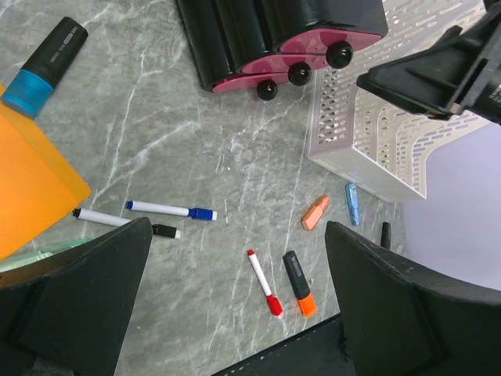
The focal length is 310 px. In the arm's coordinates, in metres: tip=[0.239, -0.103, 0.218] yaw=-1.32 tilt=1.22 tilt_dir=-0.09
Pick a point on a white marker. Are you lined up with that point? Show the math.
White marker: at (84, 215)
Going straight down, the gripper lands at: (100, 237)
Offset right in the picture ≈ -0.019 m
Offset up in the picture ≈ 0.020 m
Picture right, in the arm's axes = (cos(yaw), sin(yaw)) = (cos(-1.32), sin(-1.32)) = (0.248, -0.969)
Picture up, in the arm's axes = (-sin(yaw), cos(yaw)) = (0.969, 0.248)
Move = offset right × picture right + offset up × picture up = -0.019 × (0.248, -0.969) + 0.020 × (0.969, 0.248) = (0.015, 0.023) m
Goal = tip + move = (0.239, -0.103) + (0.015, 0.023) = (0.254, -0.080) m
Length of the move = √(0.015² + 0.023²) = 0.027 m
Lined up (within 0.02 m)? 0.027 ≥ 0.02, so no
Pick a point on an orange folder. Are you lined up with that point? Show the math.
Orange folder: at (42, 188)
Going straight down, the gripper lands at: (100, 237)
Offset right in the picture ≈ -0.055 m
Offset up in the picture ≈ 0.041 m
Picture right, in the arm's axes = (cos(yaw), sin(yaw)) = (cos(-1.32), sin(-1.32)) = (0.248, -0.969)
Picture up, in the arm's axes = (-sin(yaw), cos(yaw)) = (0.969, 0.248)
Move = offset right × picture right + offset up × picture up = -0.055 × (0.248, -0.969) + 0.041 × (0.969, 0.248) = (0.026, 0.063) m
Goal = tip + move = (0.239, -0.103) + (0.026, 0.063) = (0.265, -0.040) m
Length of the move = √(0.026² + 0.063²) = 0.068 m
Lined up (within 0.02 m)? 0.068 ≥ 0.02, so no
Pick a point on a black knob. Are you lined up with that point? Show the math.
Black knob: at (340, 52)
Going straight down, the gripper lands at: (100, 237)
Offset right in the picture ≈ 0.178 m
Offset up in the picture ≈ 0.205 m
Picture right, in the arm's axes = (cos(yaw), sin(yaw)) = (cos(-1.32), sin(-1.32)) = (0.248, -0.969)
Picture up, in the arm's axes = (-sin(yaw), cos(yaw)) = (0.969, 0.248)
Move = offset right × picture right + offset up × picture up = 0.178 × (0.248, -0.969) + 0.205 × (0.969, 0.248) = (0.243, -0.122) m
Goal = tip + move = (0.239, -0.103) + (0.243, -0.122) = (0.482, -0.225) m
Length of the move = √(0.243² + (-0.122)²) = 0.272 m
Lined up (within 0.02 m)? 0.272 ≥ 0.02, so no
